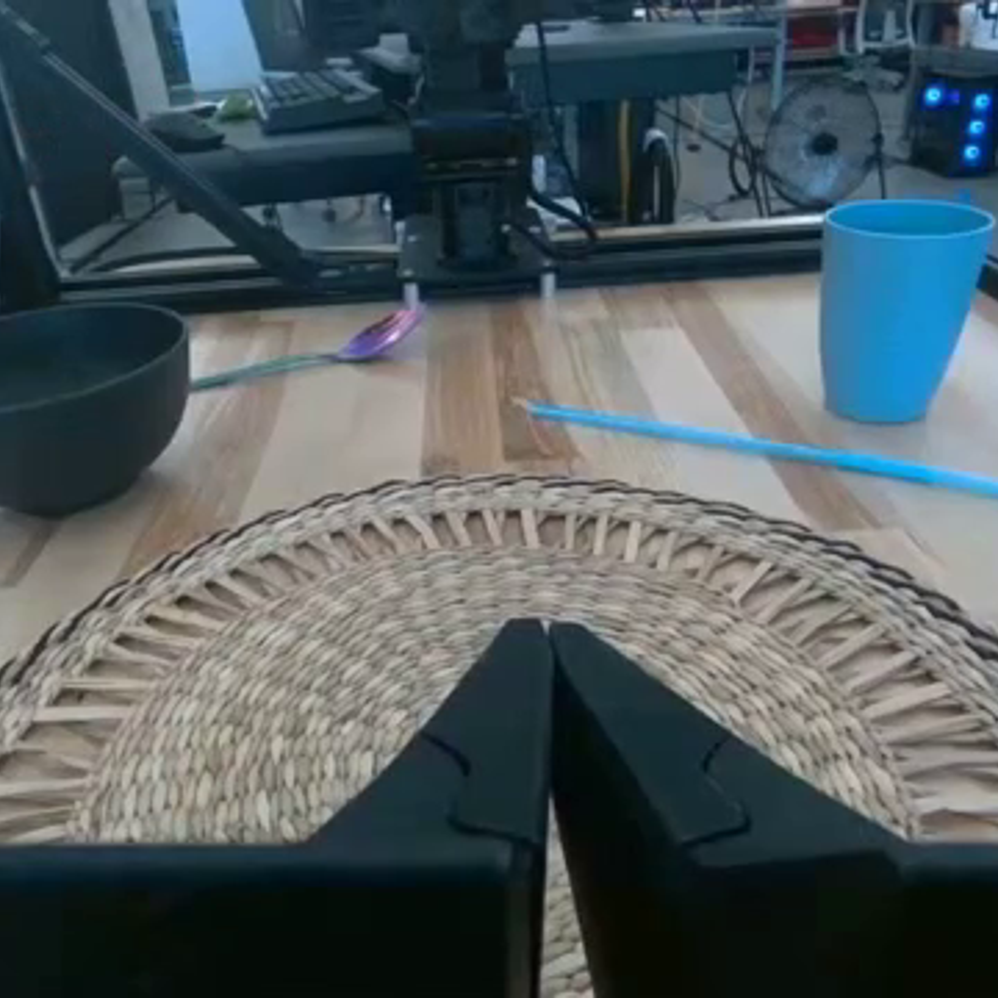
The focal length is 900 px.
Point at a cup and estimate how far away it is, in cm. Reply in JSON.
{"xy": [907, 248], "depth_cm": 42.8}
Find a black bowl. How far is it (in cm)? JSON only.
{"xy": [6, 378], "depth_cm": 51.6}
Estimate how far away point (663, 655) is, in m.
0.326
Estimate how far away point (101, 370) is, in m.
0.530
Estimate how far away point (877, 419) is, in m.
0.487
